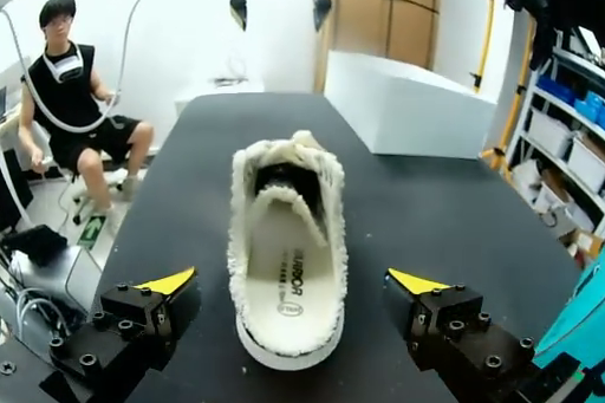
Before I do anything, I need to know how wide the shoe is. In centimetres, please. Number only.
8.1
